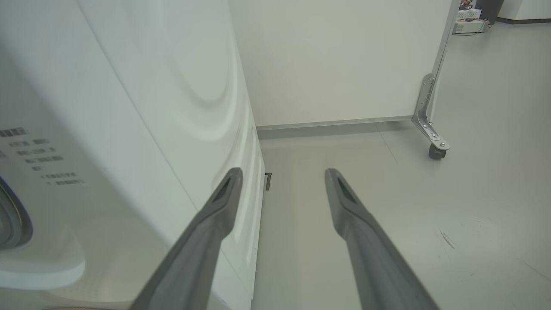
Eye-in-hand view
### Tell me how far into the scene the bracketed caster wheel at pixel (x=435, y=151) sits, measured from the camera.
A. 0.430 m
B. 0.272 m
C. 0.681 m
C

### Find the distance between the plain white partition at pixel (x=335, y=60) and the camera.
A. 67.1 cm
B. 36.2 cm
A

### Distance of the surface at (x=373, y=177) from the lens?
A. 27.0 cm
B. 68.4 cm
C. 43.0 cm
B

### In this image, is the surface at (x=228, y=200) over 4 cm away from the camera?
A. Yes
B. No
A

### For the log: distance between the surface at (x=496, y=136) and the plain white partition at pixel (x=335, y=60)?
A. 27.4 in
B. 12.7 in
A

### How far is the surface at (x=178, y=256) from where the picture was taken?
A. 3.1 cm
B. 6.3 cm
B

